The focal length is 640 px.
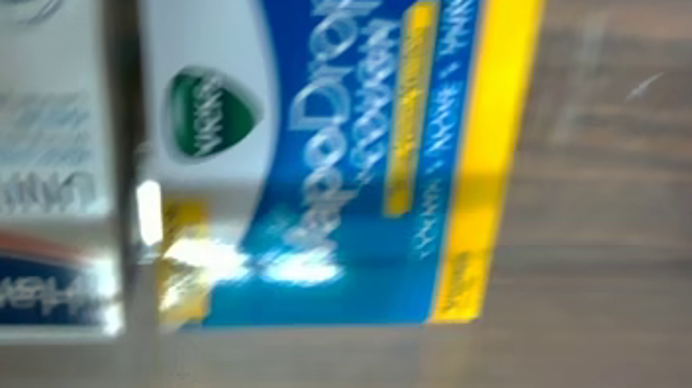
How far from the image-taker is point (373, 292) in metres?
0.16

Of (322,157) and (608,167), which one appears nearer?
(322,157)

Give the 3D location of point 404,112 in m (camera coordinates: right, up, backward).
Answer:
(0.012, 0.017, -0.137)

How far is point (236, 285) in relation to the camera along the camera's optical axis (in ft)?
0.49

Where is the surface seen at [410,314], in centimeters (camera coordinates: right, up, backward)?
(1.6, -3.0, -16.3)

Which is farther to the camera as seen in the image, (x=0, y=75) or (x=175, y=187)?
(x=175, y=187)

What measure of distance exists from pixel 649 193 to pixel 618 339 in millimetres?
55

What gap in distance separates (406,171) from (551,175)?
0.06 metres

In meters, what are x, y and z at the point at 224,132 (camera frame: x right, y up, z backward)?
(-0.025, 0.013, -0.131)

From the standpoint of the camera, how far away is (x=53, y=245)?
128 millimetres

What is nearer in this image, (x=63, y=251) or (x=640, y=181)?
(x=63, y=251)

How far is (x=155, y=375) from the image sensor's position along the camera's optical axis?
199 mm

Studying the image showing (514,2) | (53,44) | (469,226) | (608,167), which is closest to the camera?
(53,44)

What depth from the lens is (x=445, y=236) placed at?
0.505ft

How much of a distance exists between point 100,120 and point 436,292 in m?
0.09

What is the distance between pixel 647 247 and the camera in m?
0.21

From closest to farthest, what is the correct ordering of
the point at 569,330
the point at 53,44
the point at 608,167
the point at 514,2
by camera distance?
1. the point at 53,44
2. the point at 514,2
3. the point at 608,167
4. the point at 569,330

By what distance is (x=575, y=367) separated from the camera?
0.23 m

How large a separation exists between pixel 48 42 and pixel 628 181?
0.526 ft

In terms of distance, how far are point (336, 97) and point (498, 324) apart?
113mm

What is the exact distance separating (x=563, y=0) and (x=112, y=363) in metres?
0.17

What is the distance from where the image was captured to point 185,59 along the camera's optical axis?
4.80 inches

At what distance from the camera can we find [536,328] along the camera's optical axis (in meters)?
0.21
